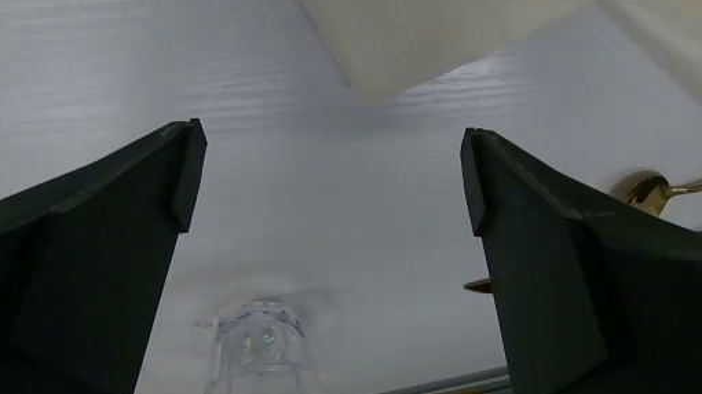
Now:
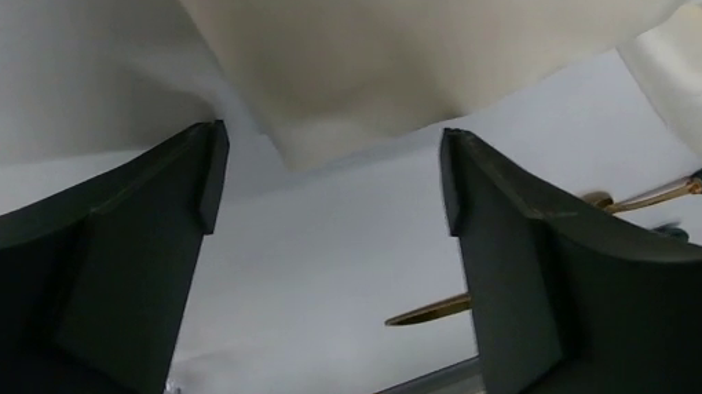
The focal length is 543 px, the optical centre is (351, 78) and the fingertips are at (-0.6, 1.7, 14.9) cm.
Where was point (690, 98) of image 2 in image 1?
[696, 66]
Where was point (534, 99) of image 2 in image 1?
[557, 70]
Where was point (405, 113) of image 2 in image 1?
[438, 55]
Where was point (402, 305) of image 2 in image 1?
[480, 268]
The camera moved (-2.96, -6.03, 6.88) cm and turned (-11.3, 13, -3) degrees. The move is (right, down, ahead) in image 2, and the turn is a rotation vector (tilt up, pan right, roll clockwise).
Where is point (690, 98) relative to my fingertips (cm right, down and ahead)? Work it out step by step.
Match in image 1: (696, 66)
Lens distortion: small
With the camera's turn undone = (696, 66) rotated by (11.3, -13, 3) degrees = (550, -23)
Shift in x = 550 − 690 = -140 px
Pixels from centre = 550 − 351 = 199 px
Depth = (focal length × move right − pixels from centre × move ahead) ÷ shift = (543 × (-2.96) − 199 × 6.88) ÷ (-140) = (-1607.28 − 1369.12) ÷ (-140) = -2976.4 ÷ (-140) = 21.3 cm
Right of the camera ≈ 13.5 cm
Down from the camera ≈ 0.8 cm
Offset = (right, down, depth) − fingertips = (13.5, 0.8, 21.3) − (-0.6, 1.7, 14.9) = (14.1, -0.9, 6.4) cm
Is that point where the fingertips would close? no
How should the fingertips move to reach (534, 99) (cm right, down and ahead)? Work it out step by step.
Match in image 1: (557, 70)
Lens distortion: small
With the camera's turn undone = (557, 70) rotated by (11.3, -13, 3) degrees = (430, -28)
Shift in y = -28 − 99 = -127 px
Pixels from centre = -28 − 78 = -106 px
Depth = (focal length × move down − pixels from centre × move ahead) ÷ shift = (543 × (-6.03) − (-106) × 6.88) ÷ (-127) = (-3274.29 − (-729.28)) ÷ (-127) = -2545.01 ÷ (-127) = 20.0 cm
Right of the camera = (x − centre x) × depth ÷ focal length = (534 − 351) × 20.0 ÷ 543 = 6.7 cm
Down from the camera = (y − centre y) × depth ÷ focal length = (99 − 78) × 20.0 ÷ 543 = 0.8 cm
Offset = (right, down, depth) − fingertips = (6.7, 0.8, 20.0) − (-0.6, 1.7, 14.9) = (7.3, -0.9, 5.1) cm
Is that point where the fingertips would close? no
